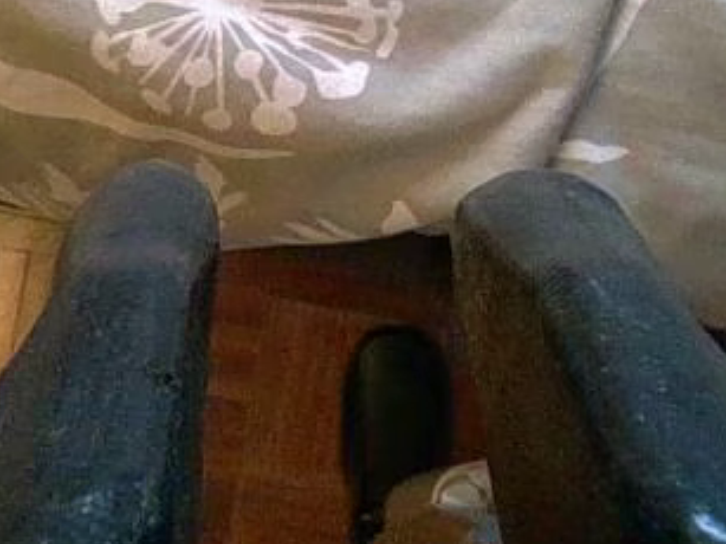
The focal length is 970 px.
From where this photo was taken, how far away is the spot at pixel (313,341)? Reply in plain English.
About 700 mm from the camera.
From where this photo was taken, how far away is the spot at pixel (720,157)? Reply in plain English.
About 270 mm from the camera.
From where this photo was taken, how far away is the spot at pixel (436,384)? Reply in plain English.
About 679 mm from the camera.
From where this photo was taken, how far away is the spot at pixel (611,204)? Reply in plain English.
About 97 mm from the camera.
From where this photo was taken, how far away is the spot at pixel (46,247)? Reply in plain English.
About 689 mm from the camera.
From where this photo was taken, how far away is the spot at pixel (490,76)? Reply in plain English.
About 259 mm from the camera.
